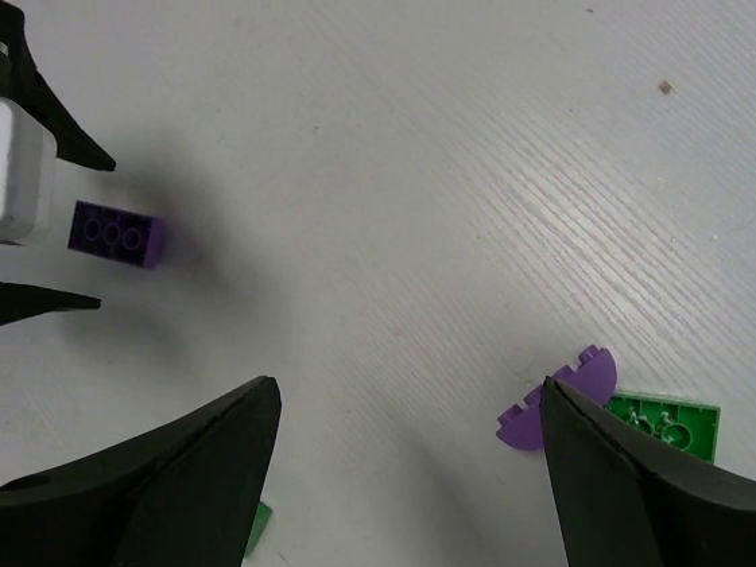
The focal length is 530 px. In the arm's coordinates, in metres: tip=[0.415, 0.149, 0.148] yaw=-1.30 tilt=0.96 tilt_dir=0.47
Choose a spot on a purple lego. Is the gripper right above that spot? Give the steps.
Purple lego: at (105, 232)
Where the gripper would land: (486, 375)
Gap right in the image ~ -0.234 m
Gap up in the image ~ 0.084 m
Image right, in the arm's axes = (cos(yaw), sin(yaw)) = (cos(-1.30), sin(-1.30)) = (0.267, -0.964)
Image up, in the arm's axes = (-sin(yaw), cos(yaw)) = (0.964, 0.267)
Move = gap right * image right + gap up * image up = -0.234 * (0.267, -0.964) + 0.084 * (0.964, 0.267) = (0.018, 0.248) m
Goal = tip + move = (0.415, 0.149) + (0.018, 0.248) = (0.433, 0.397) m
Distance to move = sqrt(0.018**2 + 0.248**2) = 0.249 m
Lined up (within 0.02 m)? 0.249 >= 0.02, so no
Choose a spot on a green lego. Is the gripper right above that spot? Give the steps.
Green lego: at (683, 424)
Where the gripper would land: (486, 375)
Gap right in the image ~ 0.091 m
Gap up in the image ~ -0.019 m
Image right, in the arm's axes = (cos(yaw), sin(yaw)) = (cos(-1.30), sin(-1.30)) = (0.267, -0.964)
Image up, in the arm's axes = (-sin(yaw), cos(yaw)) = (0.964, 0.267)
Move = gap right * image right + gap up * image up = 0.091 * (0.267, -0.964) + (-0.019) * (0.964, 0.267) = (0.006, -0.093) m
Goal = tip + move = (0.415, 0.149) + (0.006, -0.093) = (0.421, 0.056) m
Distance to move = sqrt(0.006**2 + (-0.093)**2) = 0.093 m
Lined up (within 0.02 m)? 0.093 >= 0.02, so no
